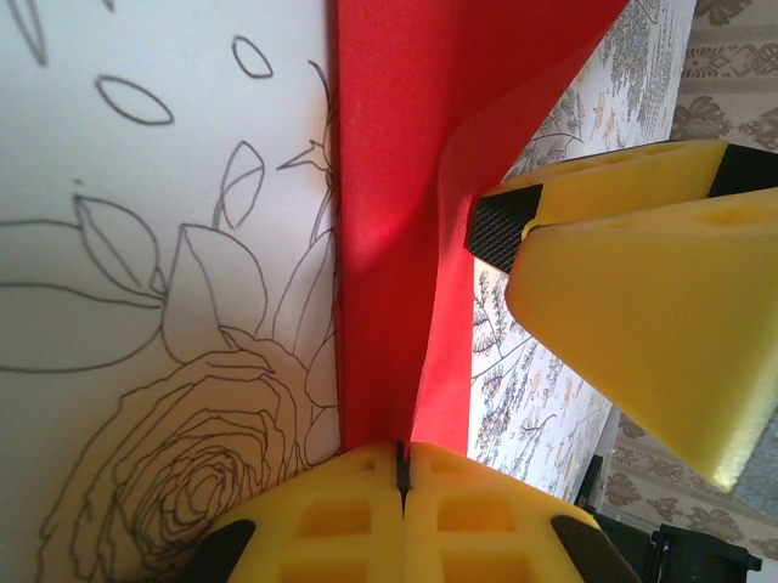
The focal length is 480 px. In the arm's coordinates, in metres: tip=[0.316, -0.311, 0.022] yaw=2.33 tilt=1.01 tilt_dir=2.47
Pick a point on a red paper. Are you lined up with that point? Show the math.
Red paper: at (452, 81)
Going straight down, the gripper lands at: (370, 452)
Error right in the image ≈ 0.021 m
Error up in the image ≈ 0.071 m
Image right, in the arm's axes = (cos(yaw), sin(yaw)) = (cos(2.33), sin(2.33)) = (-0.688, 0.725)
Image up, in the arm's axes = (-sin(yaw), cos(yaw)) = (-0.725, -0.688)
Move = error right × image right + error up × image up = 0.021 × (-0.688, 0.725) + 0.071 × (-0.725, -0.688) = (-0.066, -0.034) m
Goal = tip + move = (0.316, -0.311) + (-0.066, -0.034) = (0.250, -0.345) m
Distance to move = √((-0.066)² + (-0.034)²) = 0.074 m
Lined up (within 0.02 m)? 0.074 ≥ 0.02, so no
